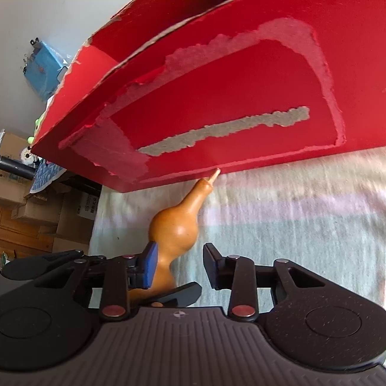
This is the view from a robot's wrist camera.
What's the range from the camera to the gourd @ <174, 235>? Answer: Looking through the camera, the gourd @ <174, 235> is about 13.6 centimeters away.
I want the one farther from the camera, the point at <141, 12> or the red box @ <239, 98>. Answer: Out of the point at <141, 12> and the red box @ <239, 98>, the one further from the camera is the point at <141, 12>.
Is the camera more than 60 centimeters away from the point at <99, 70>? Return a boolean. Answer: False
Depth estimate for the point at <114, 289>, please. Answer: By my estimate, the point at <114, 289> is 6.6 centimeters from the camera.
need distance the point at <114, 289> to the point at <217, 96> Answer: The 3D distance between the point at <114, 289> and the point at <217, 96> comes to 9.3 centimeters.
Which is farther from the spot the photo was taken from, the point at <311, 239> or the point at <56, 178>? Answer: Comparing the point at <56, 178> and the point at <311, 239>, the more distant object is the point at <56, 178>.
